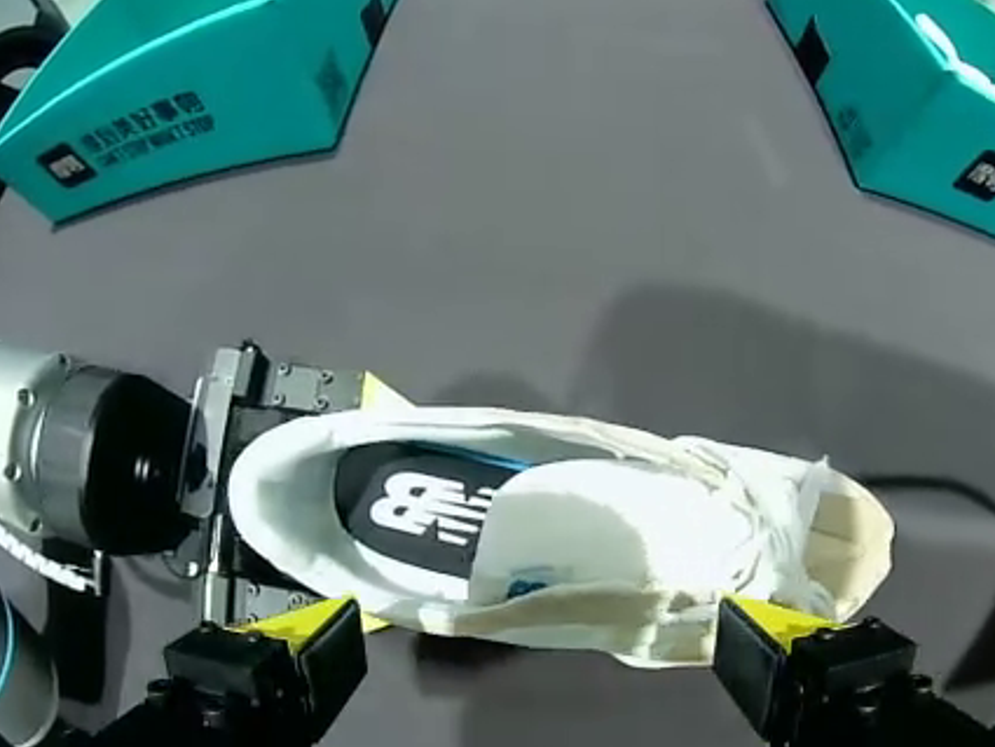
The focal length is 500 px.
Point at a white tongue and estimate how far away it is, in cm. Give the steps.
Location: (572, 521)
Edge pixels: (602, 463), (609, 582)
Size in the image = √((609 − 602)² + (582 − 463)²) = 119 px
Actual size ≈ 3.8 cm
Depth = focal length × actual size ÷ size in the image = 500 × 3.8 ÷ 119 = 16.0 cm
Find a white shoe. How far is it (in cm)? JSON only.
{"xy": [499, 525], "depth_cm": 14.5}
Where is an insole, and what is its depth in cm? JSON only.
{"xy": [413, 502], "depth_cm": 20.9}
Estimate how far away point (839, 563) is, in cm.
18.7
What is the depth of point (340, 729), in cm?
22.6
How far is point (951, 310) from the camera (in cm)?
27.6
